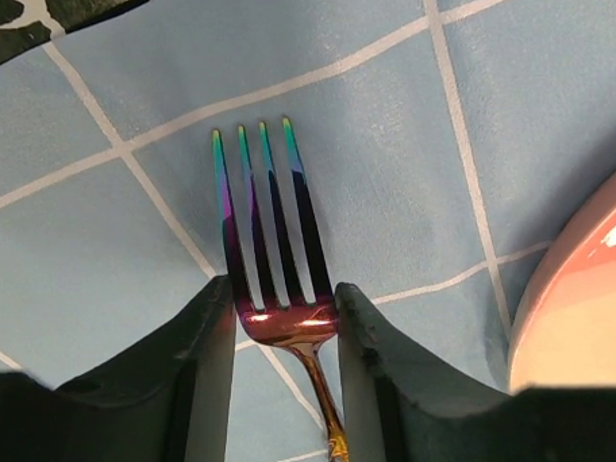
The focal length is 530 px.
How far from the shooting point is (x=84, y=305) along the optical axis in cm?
16.5

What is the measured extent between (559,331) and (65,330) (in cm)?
16.6

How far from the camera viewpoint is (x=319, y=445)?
230 millimetres

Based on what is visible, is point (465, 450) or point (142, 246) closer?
point (465, 450)

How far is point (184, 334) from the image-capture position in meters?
0.10

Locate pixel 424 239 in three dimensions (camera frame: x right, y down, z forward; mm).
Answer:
(35, 3, 160)

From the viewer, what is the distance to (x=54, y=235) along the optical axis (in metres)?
0.15

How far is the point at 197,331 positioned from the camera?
100 mm

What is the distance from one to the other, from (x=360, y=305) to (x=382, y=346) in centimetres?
2.5

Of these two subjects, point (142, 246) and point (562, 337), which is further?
point (562, 337)

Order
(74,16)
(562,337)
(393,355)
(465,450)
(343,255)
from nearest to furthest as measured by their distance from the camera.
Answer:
1. (465,450)
2. (393,355)
3. (74,16)
4. (343,255)
5. (562,337)

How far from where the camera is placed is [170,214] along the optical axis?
0.477 ft

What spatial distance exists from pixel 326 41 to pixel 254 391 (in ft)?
0.44

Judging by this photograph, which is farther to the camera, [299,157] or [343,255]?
[343,255]

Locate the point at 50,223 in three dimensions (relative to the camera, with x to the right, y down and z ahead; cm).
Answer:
(-7.2, -0.2, 14.4)

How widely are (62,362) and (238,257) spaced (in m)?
0.09

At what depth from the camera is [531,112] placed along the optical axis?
135 millimetres

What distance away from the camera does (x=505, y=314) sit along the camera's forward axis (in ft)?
0.61

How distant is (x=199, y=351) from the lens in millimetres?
90

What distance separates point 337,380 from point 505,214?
89 mm

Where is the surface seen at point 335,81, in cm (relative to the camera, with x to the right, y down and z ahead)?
(0.7, -3.6, 12.5)

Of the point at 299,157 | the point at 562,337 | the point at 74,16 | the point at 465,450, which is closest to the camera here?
the point at 465,450

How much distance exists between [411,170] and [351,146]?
0.02 metres
